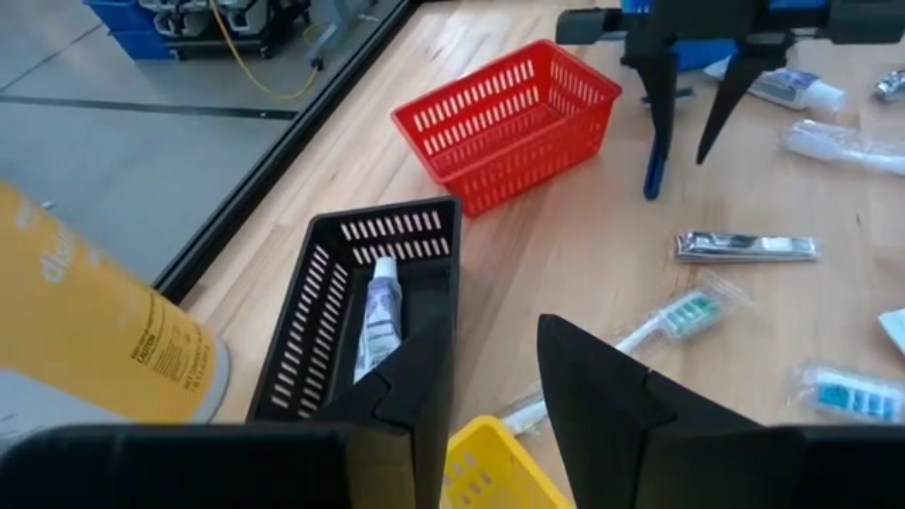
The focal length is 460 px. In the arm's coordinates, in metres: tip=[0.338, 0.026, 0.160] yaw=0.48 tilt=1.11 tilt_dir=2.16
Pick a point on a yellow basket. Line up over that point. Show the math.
Yellow basket: at (487, 467)
Going straight down, the gripper lands at: (539, 479)
Error right in the picture ≈ -0.024 m
Error up in the picture ≈ 0.014 m
Picture right, in the arm's axes = (cos(yaw), sin(yaw)) = (cos(0.48), sin(0.48)) = (0.887, 0.462)
Picture up, in the arm's axes = (-sin(yaw), cos(yaw)) = (-0.462, 0.887)
Move = error right * picture right + error up * picture up = -0.024 * (0.887, 0.462) + 0.014 * (-0.462, 0.887) = (-0.028, 0.001) m
Goal = tip + move = (0.338, 0.026) + (-0.028, 0.001) = (0.310, 0.027) m
Length of the move = sqrt((-0.028)^2 + 0.001^2) = 0.028 m
Lined up before the move (within 0.02 m)? 0.028 >= 0.02, so no
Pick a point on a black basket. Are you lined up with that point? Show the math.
Black basket: at (354, 306)
Going straight down, the gripper lands at: (539, 479)
Error right in the picture ≈ -0.123 m
Error up in the picture ≈ 0.143 m
Picture right, in the arm's axes = (cos(yaw), sin(yaw)) = (cos(0.48), sin(0.48)) = (0.887, 0.462)
Picture up, in the arm's axes = (-sin(yaw), cos(yaw)) = (-0.462, 0.887)
Move = error right * picture right + error up * picture up = -0.123 * (0.887, 0.462) + 0.143 * (-0.462, 0.887) = (-0.175, 0.070) m
Goal = tip + move = (0.338, 0.026) + (-0.175, 0.070) = (0.163, 0.096) m
Length of the move = sqrt((-0.175)^2 + 0.070^2) = 0.188 m
Lined up (within 0.02 m)? 0.188 >= 0.02, so no
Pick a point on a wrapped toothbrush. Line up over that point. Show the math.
Wrapped toothbrush: at (665, 318)
Going straight down, the gripper lands at: (539, 479)
Error right in the picture ≈ 0.080 m
Error up in the picture ≈ 0.094 m
Picture right, in the arm's axes = (cos(yaw), sin(yaw)) = (cos(0.48), sin(0.48)) = (0.887, 0.462)
Picture up, in the arm's axes = (-sin(yaw), cos(yaw)) = (-0.462, 0.887)
Move = error right * picture right + error up * picture up = 0.080 * (0.887, 0.462) + 0.094 * (-0.462, 0.887) = (0.028, 0.120) m
Goal = tip + move = (0.338, 0.026) + (0.028, 0.120) = (0.366, 0.146) m
Length of the move = sqrt(0.028^2 + 0.120^2) = 0.123 m
Lined up before the move (within 0.02 m)? 0.123 >= 0.02, so no
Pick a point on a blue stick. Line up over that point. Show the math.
Blue stick: at (654, 168)
Going straight down, the gripper lands at: (539, 479)
Error right in the picture ≈ 0.106 m
Error up in the picture ≈ 0.213 m
Picture right, in the arm's axes = (cos(yaw), sin(yaw)) = (cos(0.48), sin(0.48)) = (0.887, 0.462)
Picture up, in the arm's axes = (-sin(yaw), cos(yaw)) = (-0.462, 0.887)
Move = error right * picture right + error up * picture up = 0.106 * (0.887, 0.462) + 0.213 * (-0.462, 0.887) = (-0.004, 0.238) m
Goal = tip + move = (0.338, 0.026) + (-0.004, 0.238) = (0.334, 0.264) m
Length of the move = sqrt((-0.004)^2 + 0.238^2) = 0.238 m
Lined up before the move (within 0.02 m)? 0.238 >= 0.02, so no
